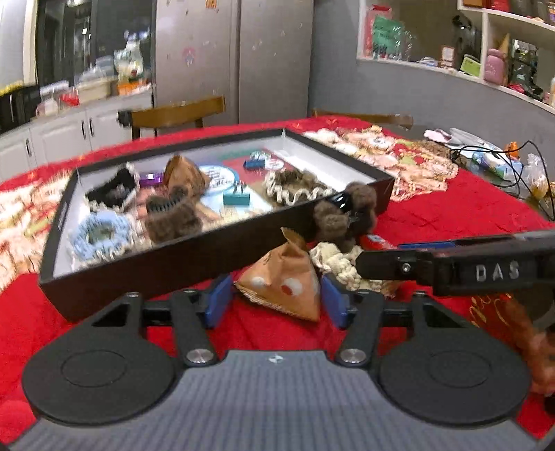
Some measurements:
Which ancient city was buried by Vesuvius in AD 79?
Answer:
Pompeii was buried by the eruption of Vesuvius in AD 79.
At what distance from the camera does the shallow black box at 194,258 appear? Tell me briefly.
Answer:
Estimated at 0.160 metres.
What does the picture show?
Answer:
A black gripper reaches over a table towards a small triangular object, with an open box of assorted small items behind it.
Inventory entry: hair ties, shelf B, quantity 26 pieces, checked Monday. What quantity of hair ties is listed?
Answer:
The listed quantity is 26 pieces.
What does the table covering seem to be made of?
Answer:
It seems to be made of fabric.
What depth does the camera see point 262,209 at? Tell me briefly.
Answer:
0.248 metres.
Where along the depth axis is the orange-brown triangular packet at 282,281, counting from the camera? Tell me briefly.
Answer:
0.142 metres from the camera.
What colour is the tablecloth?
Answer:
The tablecloth is mainly red.
